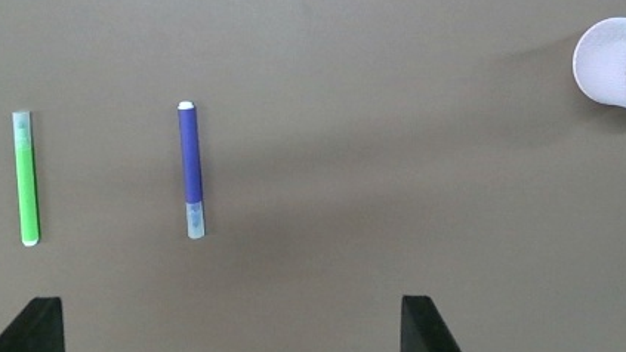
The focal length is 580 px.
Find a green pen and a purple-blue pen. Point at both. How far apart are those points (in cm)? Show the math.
Green pen: at (19, 117), depth ≈ 54.8 cm
Purple-blue pen: at (187, 110), depth ≈ 53.9 cm
Gap across the image ≈ 16.2 cm
Depth gap = 54.8 - 53.9 = 0.9 cm
Distance = sqrt(gap across the image^2 + depth gap^2) = sqrt(16.2^2 + 0.9^2) = 16.2 cm
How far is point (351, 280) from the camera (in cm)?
56.3
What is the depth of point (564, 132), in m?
0.543
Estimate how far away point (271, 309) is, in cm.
56.9
